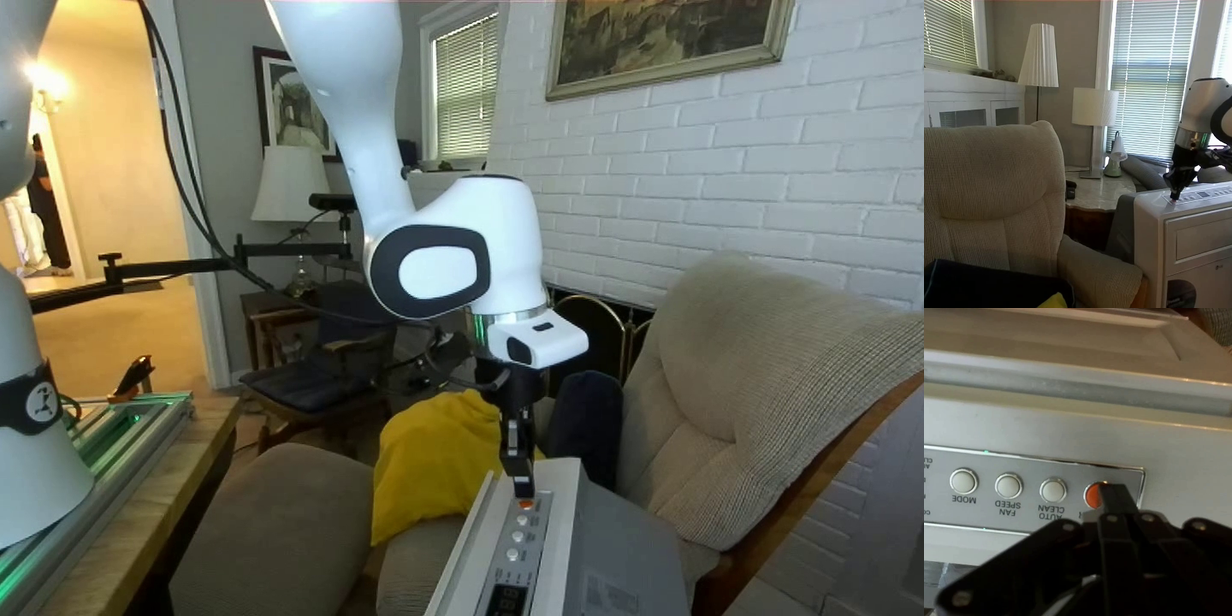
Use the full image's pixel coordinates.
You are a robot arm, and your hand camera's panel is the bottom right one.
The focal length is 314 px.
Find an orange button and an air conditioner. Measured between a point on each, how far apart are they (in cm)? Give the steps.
Orange button: pixel (1092, 494), depth ≈ 18.1 cm
Air conditioner: pixel (1022, 432), depth ≈ 17.2 cm
Offset in the image plane ≈ 5.3 cm
Depth offset = 18.1 − 17.2 = 0.9 cm
Distance = √(offset in the image plane² + depth offset²) = √(5.3² + 0.9²) = 5.4 cm
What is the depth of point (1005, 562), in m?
0.099
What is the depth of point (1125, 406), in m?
0.178
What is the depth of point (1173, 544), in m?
0.101
